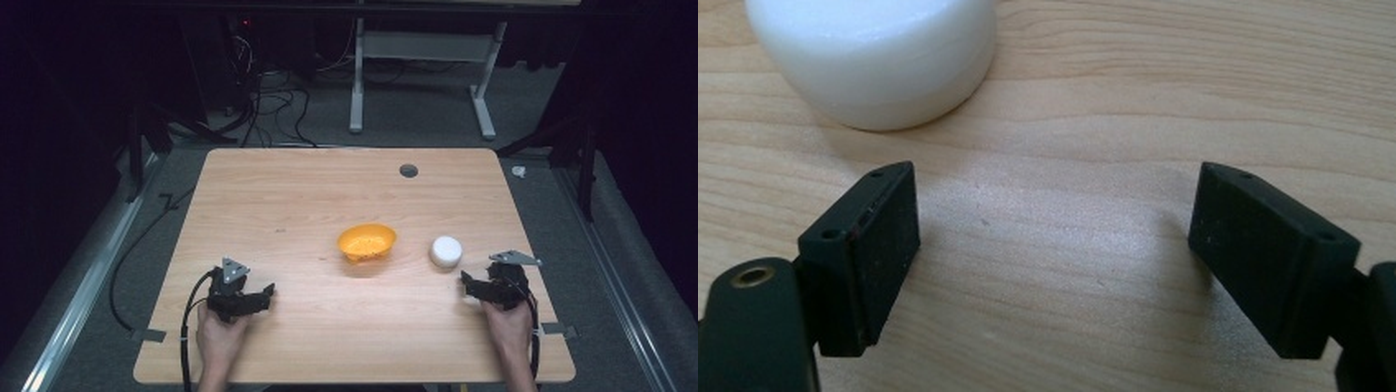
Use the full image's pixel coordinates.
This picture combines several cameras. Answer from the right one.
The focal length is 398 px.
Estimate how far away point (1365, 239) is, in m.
0.11
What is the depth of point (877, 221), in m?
0.07
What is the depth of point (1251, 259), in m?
0.07
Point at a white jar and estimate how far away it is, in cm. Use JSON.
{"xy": [872, 35], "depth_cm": 9.1}
